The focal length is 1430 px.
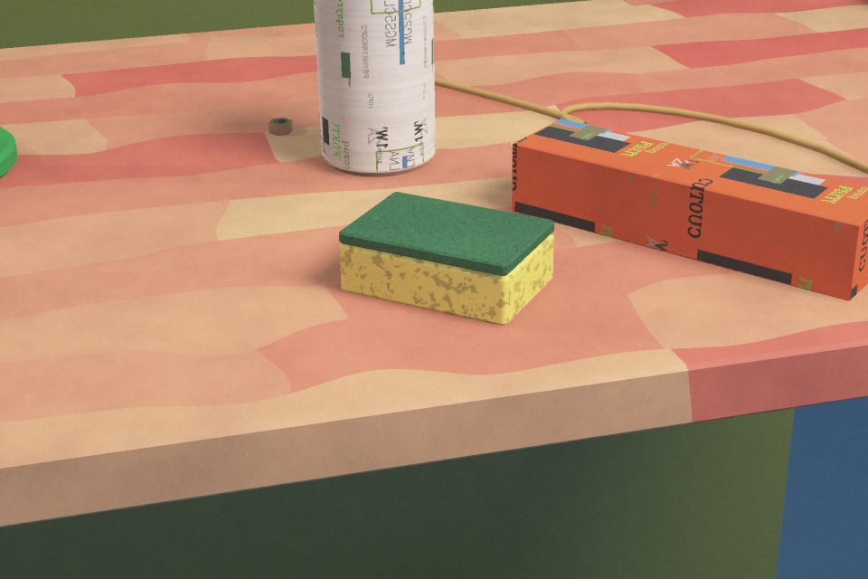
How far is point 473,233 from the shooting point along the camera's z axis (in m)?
0.658

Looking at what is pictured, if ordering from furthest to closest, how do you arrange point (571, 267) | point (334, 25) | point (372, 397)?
point (334, 25), point (571, 267), point (372, 397)

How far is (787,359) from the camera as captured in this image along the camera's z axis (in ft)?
2.029

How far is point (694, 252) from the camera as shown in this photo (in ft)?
2.297

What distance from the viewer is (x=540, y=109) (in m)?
0.898

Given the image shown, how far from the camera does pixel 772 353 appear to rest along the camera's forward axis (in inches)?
24.29

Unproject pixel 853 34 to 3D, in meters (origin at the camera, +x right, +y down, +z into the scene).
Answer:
(0.306, -0.186, 1.047)

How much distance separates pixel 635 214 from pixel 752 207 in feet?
0.212

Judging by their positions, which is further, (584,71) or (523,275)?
(584,71)

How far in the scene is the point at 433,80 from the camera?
2.651 ft

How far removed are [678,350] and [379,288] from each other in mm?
141

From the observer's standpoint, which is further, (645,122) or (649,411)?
(645,122)

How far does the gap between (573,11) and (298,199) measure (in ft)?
1.372

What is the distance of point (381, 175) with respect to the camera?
0.807 metres

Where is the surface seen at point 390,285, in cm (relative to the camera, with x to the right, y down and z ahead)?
(-2.0, -0.2, 66.1)

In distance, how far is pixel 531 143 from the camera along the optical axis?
2.436ft

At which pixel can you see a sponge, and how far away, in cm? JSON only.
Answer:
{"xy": [448, 257], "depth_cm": 63.9}

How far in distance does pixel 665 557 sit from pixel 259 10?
2.604 ft

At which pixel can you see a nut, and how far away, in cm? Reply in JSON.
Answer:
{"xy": [280, 126], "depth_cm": 87.0}
